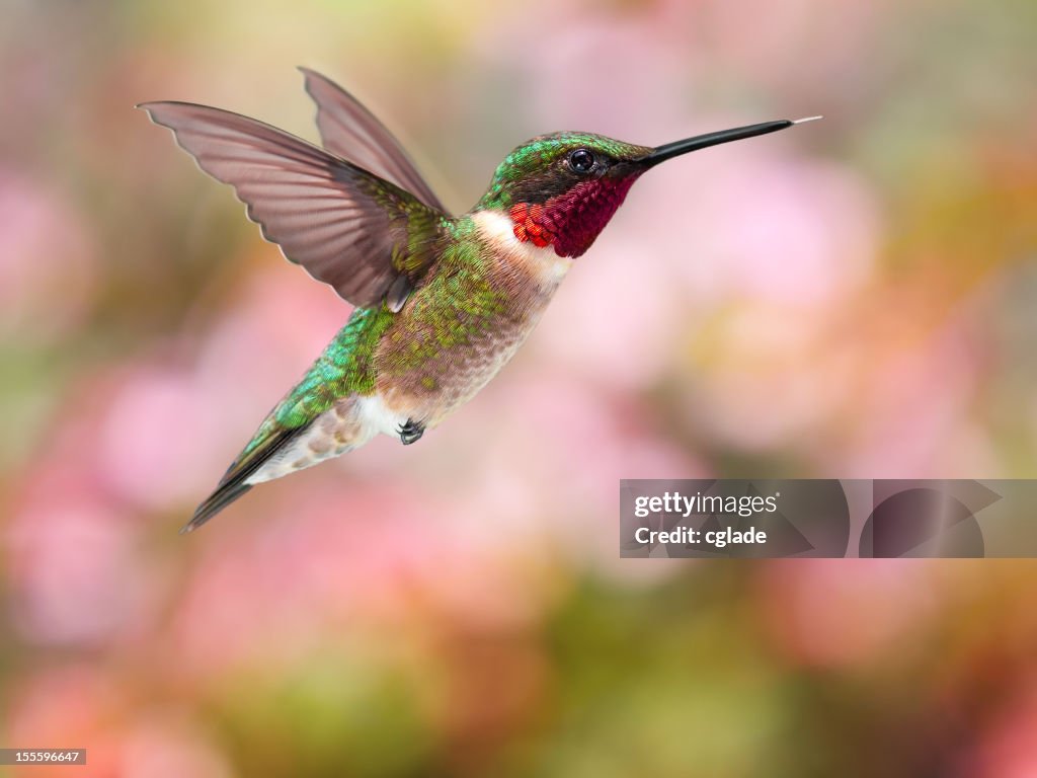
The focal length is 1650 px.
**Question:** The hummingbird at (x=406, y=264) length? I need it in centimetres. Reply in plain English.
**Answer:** Maybe 8.5 cm.

